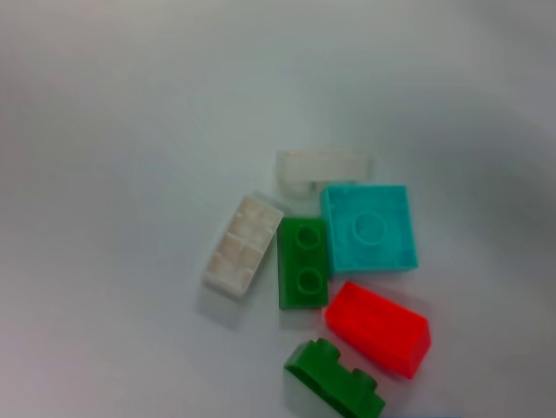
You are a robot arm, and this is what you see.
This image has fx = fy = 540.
Could you check which is nearer to the camera, pixel [73, 250] or pixel [495, 268]?
Answer:
pixel [73, 250]
delta depth pixel [296, 13] vs pixel [218, 262]?
Answer:
0.048 meters
How much further from the camera does pixel [345, 51] appear to be than pixel [128, 202]?
Answer:
0.038 meters
What is the distance between pixel [296, 13] and pixel [73, 250], measured point to point?
Answer:
0.131 meters
Distance of pixel [524, 200] from the lens?
Answer:
0.224 meters
Roughly how far is pixel [218, 262] from pixel [495, 268] in the actual scene?
Answer:
0.108 meters
